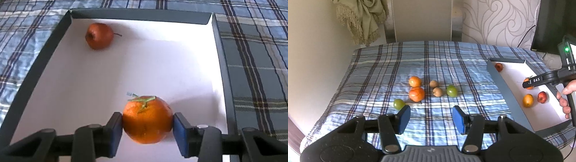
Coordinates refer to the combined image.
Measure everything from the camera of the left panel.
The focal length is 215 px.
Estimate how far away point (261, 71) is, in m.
0.22
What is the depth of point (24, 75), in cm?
23.2
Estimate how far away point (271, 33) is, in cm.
26.5
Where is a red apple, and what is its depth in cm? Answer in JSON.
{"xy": [99, 35], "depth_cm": 23.6}
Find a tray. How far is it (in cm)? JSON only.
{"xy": [50, 49], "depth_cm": 21.1}
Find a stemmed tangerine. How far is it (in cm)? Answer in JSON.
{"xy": [147, 120], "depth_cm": 13.2}
